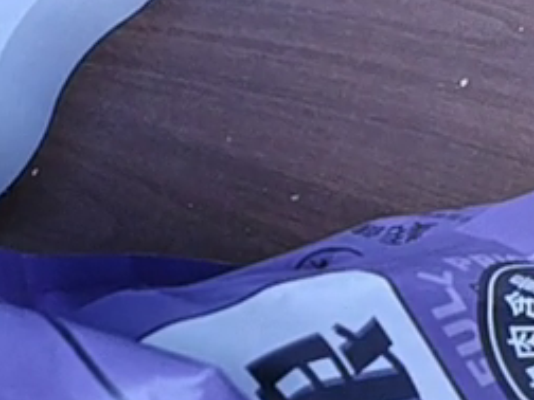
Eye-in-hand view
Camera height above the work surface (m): 0.303
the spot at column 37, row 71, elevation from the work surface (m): 0.023
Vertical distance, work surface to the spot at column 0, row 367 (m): 0.240
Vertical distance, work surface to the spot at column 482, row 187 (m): 0.000
